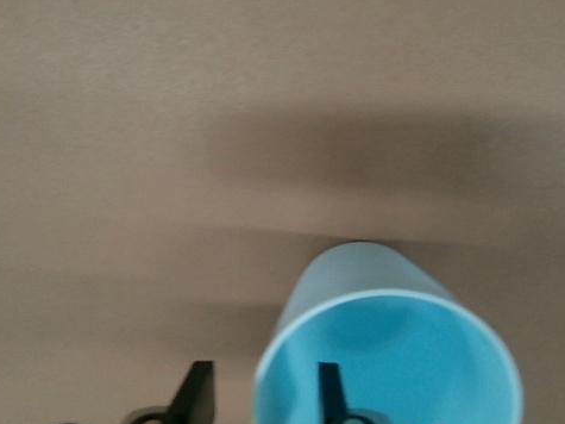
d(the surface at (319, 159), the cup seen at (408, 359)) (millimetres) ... 95
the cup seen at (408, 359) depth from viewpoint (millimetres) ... 198
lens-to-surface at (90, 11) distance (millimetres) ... 190
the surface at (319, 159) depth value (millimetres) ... 197
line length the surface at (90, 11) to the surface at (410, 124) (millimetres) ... 138
